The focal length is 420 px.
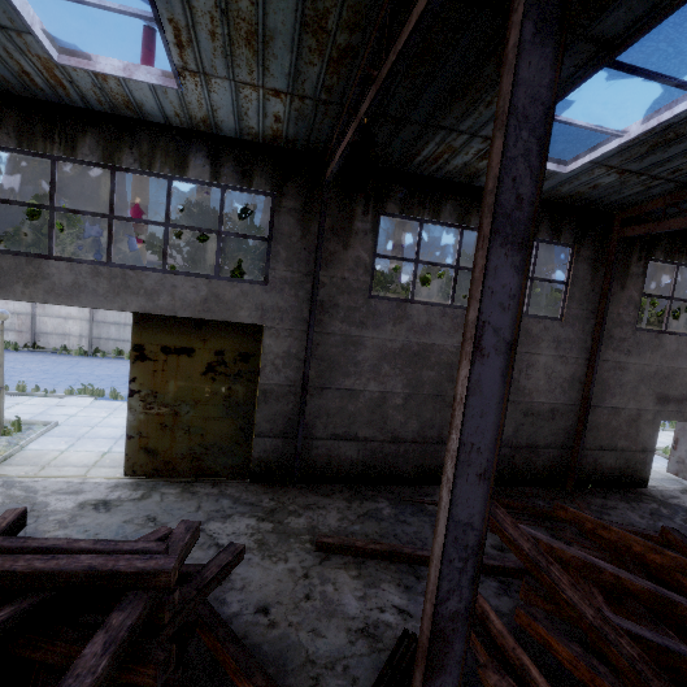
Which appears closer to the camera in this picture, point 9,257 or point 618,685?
point 618,685

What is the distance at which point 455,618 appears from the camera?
227 cm

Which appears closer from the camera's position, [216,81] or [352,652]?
[352,652]

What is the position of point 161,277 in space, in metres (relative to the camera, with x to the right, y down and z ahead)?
(-3.97, -1.45, 9.27)

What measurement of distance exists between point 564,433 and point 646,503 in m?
2.98

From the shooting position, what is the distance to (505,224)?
2034 mm

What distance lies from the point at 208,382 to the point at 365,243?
16.4 ft

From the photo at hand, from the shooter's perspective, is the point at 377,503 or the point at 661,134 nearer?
the point at 661,134

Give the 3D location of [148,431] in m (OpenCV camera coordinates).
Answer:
(-4.53, 2.06, 9.82)

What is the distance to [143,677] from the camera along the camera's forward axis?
11.6ft

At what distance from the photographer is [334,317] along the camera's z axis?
10.1m

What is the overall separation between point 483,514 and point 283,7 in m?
6.35

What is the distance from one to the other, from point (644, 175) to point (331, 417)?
8914 mm

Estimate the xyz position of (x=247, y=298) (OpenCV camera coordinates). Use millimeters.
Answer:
(-2200, -1039, 9647)

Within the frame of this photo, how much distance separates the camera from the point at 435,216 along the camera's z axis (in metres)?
10.2

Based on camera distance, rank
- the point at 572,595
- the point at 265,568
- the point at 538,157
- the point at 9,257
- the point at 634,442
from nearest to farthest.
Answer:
the point at 538,157 < the point at 572,595 < the point at 265,568 < the point at 9,257 < the point at 634,442

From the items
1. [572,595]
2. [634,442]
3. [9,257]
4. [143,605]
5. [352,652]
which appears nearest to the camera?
[143,605]

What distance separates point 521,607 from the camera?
586 cm

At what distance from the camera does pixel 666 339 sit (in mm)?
11991

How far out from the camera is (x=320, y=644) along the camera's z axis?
18.6 ft

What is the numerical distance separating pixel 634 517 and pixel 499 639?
7.38m

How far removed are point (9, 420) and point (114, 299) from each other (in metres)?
6.88

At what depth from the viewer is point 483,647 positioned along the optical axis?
558cm
